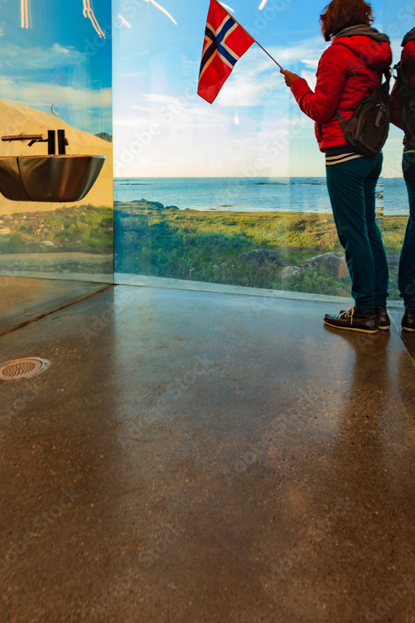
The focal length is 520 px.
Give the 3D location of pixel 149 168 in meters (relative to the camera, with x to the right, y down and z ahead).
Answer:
(-0.48, -1.19, 4.28)

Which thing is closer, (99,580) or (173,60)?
(99,580)

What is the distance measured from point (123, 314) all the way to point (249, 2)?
2.49 m

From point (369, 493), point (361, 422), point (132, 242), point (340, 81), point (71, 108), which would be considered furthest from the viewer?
point (132, 242)

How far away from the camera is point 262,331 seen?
10.2ft

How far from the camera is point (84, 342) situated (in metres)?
2.90

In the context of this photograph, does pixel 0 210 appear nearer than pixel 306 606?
No

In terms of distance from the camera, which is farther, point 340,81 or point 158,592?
point 340,81

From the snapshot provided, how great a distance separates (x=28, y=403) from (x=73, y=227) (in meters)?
2.05

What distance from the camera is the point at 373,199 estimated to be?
3.07 m

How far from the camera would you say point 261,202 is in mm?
4023

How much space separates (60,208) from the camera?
3.65m

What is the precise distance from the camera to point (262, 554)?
1238 millimetres

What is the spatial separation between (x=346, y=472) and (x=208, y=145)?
3.10 m

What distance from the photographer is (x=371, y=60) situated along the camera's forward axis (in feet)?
8.83

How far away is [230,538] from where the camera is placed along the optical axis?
4.24 feet

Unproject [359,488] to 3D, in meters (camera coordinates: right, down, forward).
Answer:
(0.44, 0.51, 1.51)

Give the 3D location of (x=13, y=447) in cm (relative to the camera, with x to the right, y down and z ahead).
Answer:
(-65, 45, 173)

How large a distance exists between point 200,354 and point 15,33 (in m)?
2.13

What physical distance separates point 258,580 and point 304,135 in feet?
10.9

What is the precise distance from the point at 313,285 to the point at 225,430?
7.76ft

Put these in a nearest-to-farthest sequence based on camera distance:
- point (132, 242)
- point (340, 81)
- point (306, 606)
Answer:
point (306, 606) < point (340, 81) < point (132, 242)

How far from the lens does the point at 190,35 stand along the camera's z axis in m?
3.98
